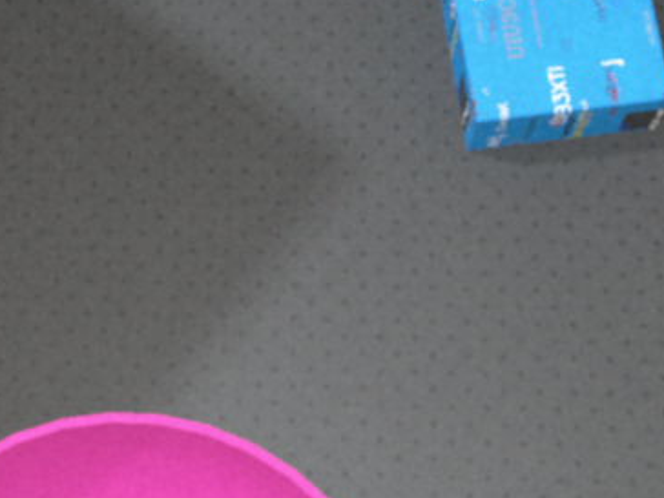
Estimate the distance between the camera and pixel (228, 371). (Unit: mm) Number only.
Answer:
619
Let me know the depth of the box at (549, 15). (Unit: mm) Number only.
Answer:
630
Depth of pixel (17, 402) from the viewer? (Unit: mm) Number only.
Answer:
613
How far off is pixel (228, 371) from the box at (549, 15)? (Unit: mm) Number only.
Answer:
169
In this photo, does pixel (524, 75) lie less than 1300 millimetres from the point the shot was taken from? (Y/N)
Answer:
Y
Can you estimate how far pixel (539, 110) is from pixel (17, 402)? (Unit: mm) Number only.
Answer:
209
Does the gap between the lens and pixel (506, 51) exceed 300 millimetres? (Y/N)
Answer:
Y
